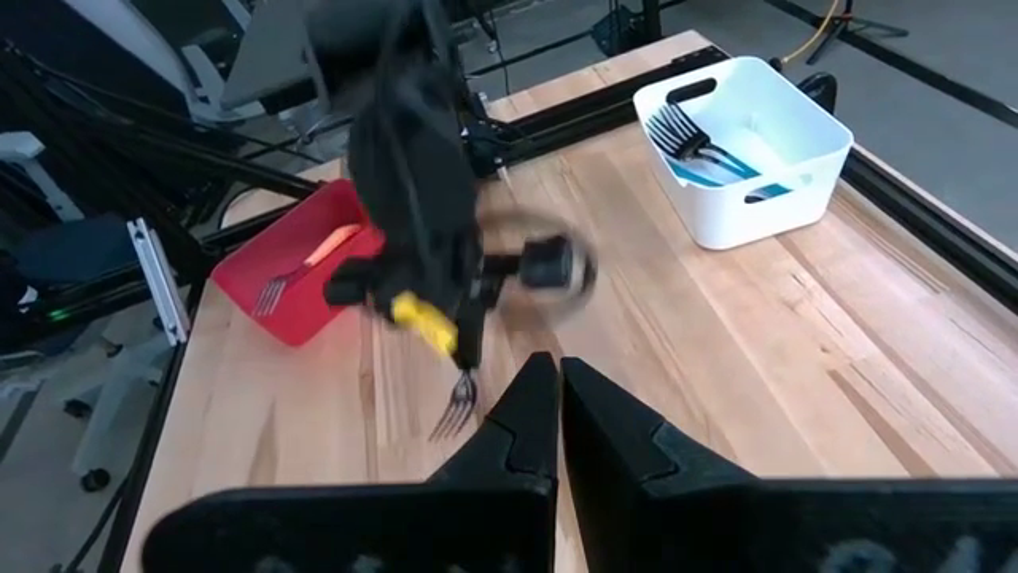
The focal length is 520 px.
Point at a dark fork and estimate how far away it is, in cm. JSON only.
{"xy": [454, 419], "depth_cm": 43.7}
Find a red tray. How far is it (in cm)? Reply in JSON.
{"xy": [274, 253], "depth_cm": 58.8}
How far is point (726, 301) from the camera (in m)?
0.448
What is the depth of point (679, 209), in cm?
50.7
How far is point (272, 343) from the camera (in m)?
0.558
